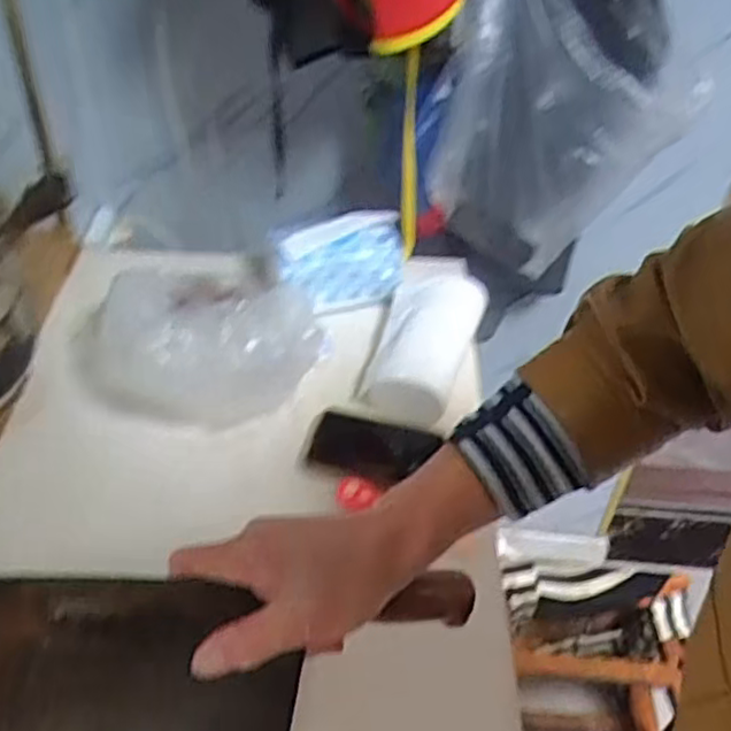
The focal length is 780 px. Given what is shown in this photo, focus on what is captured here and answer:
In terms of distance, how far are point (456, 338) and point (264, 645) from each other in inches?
19.62

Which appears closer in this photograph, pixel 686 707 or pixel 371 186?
pixel 686 707

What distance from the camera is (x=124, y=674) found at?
14.43 inches

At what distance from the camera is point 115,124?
1030 millimetres

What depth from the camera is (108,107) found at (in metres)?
0.999

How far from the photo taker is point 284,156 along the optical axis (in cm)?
108.9

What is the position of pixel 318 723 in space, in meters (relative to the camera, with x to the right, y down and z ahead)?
(-0.035, 0.268, 0.583)

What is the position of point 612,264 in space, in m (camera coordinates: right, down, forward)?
(0.356, -0.145, 1.124)

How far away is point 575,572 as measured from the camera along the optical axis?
1.038 metres

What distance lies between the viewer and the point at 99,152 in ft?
3.623

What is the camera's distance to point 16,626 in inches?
13.42

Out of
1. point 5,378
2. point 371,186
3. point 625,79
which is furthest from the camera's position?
point 371,186

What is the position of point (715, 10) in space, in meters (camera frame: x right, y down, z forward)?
(0.370, -0.375, 0.822)

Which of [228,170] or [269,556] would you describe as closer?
[269,556]

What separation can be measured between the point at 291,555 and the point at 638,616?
0.789 meters

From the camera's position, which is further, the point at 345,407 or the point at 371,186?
the point at 371,186

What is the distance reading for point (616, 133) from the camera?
81.4 centimetres

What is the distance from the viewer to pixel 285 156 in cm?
109.1

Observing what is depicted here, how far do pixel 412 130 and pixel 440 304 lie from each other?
20.4 centimetres

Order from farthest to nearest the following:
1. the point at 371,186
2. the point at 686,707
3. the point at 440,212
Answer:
the point at 371,186 → the point at 440,212 → the point at 686,707

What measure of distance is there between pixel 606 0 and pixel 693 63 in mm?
121

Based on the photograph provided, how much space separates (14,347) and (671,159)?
0.808 metres

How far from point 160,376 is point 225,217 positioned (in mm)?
629
